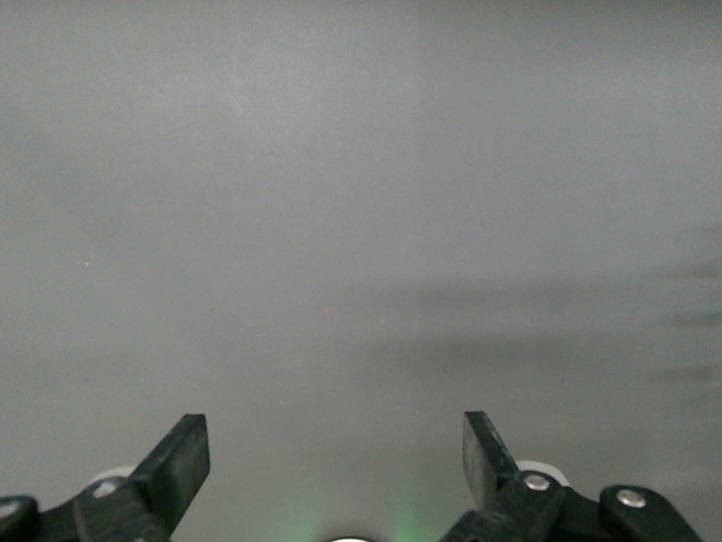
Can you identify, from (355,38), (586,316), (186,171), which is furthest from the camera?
(586,316)

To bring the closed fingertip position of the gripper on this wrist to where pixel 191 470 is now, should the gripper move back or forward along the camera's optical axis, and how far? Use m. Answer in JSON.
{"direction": "back", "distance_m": 0.028}

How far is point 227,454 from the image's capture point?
2.035 feet

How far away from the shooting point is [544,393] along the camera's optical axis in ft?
1.949

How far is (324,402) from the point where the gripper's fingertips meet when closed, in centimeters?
45.3

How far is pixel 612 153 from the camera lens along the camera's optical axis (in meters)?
0.524

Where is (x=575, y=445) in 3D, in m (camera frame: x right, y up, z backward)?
(0.298, -0.239, -0.611)

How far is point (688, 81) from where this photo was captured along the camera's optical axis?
0.506 metres

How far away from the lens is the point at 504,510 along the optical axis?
0.311 feet

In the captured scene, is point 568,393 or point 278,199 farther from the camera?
point 568,393

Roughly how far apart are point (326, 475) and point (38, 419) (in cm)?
41.2

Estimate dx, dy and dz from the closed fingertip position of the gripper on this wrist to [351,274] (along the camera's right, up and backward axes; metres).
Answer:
(-0.006, 0.063, -0.396)

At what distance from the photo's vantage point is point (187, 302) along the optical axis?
570 millimetres

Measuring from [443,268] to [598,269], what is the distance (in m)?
0.198

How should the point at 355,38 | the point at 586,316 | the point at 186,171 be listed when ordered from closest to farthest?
the point at 355,38, the point at 186,171, the point at 586,316

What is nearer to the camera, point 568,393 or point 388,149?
point 388,149

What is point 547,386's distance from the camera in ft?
1.941

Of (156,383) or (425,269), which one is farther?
(156,383)

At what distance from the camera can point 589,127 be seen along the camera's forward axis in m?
0.517

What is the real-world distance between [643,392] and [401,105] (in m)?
0.500

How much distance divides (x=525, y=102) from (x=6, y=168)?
0.634m

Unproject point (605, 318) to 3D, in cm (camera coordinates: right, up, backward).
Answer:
(31.6, -5.7, -57.1)

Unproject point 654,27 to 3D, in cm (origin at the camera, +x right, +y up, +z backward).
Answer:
(33.0, 28.2, -49.3)

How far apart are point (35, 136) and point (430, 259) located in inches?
19.85

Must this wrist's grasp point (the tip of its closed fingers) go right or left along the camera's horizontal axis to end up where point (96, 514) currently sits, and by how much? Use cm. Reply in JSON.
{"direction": "left", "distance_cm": 4.9}

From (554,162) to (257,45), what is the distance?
376mm

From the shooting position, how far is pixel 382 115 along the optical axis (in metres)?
0.516
